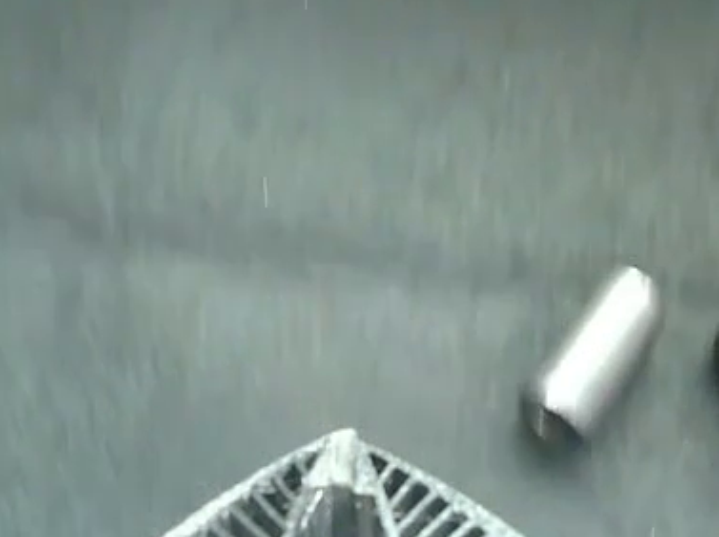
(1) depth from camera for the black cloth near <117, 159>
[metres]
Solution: about 0.217 metres
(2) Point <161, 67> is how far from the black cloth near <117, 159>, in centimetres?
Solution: about 3.1 centimetres
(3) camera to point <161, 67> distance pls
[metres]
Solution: about 0.233 metres
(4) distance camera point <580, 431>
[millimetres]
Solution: about 162 millimetres
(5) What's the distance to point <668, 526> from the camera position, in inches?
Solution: about 6.3 inches
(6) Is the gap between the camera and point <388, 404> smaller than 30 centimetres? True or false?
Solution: true
